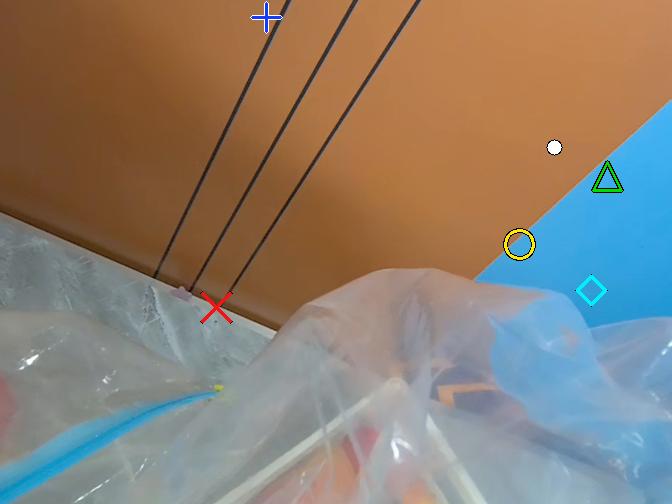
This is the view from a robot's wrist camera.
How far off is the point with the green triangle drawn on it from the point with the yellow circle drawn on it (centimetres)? 10.1 cm.
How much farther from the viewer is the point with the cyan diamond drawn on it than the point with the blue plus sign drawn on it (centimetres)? 13.9 cm.
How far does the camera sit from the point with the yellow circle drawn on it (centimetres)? 47.1 cm.
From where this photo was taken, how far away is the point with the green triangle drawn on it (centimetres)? 41.2 cm.
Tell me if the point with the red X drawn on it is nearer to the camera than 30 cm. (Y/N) N.
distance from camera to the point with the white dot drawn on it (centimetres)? 39.7 cm.
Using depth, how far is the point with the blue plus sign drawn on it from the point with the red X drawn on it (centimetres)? 28.4 cm.
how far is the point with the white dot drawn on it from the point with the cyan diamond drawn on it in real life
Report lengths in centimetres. 18.8 cm.
